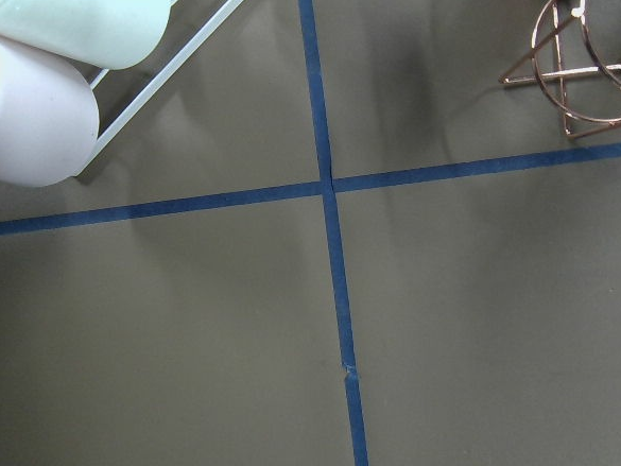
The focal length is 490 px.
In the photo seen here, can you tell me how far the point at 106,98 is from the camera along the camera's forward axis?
0.357 metres

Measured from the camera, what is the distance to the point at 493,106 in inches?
13.67

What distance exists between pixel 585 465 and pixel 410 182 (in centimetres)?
24.0

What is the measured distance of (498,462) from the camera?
0.357m

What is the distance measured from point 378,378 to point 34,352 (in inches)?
10.17

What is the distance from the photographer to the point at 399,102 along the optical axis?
1.147 feet

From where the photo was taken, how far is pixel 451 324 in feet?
1.163

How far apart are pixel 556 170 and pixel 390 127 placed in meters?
0.120

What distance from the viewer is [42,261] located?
14.37 inches

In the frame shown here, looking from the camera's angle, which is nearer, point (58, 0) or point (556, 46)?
point (58, 0)

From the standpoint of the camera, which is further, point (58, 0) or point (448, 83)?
point (448, 83)

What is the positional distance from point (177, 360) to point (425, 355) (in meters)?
0.181

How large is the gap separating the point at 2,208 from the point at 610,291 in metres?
0.445

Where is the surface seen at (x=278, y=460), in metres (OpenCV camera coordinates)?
(-0.024, 0.169, 0.364)

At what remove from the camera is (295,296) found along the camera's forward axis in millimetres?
358

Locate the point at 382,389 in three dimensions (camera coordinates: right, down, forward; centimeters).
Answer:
(5.2, 11.4, 35.8)

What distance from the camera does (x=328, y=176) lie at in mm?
354

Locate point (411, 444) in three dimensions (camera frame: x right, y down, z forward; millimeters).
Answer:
(73, 154, 359)

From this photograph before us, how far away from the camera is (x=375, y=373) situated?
0.358m

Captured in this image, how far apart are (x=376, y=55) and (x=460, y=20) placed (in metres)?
0.062
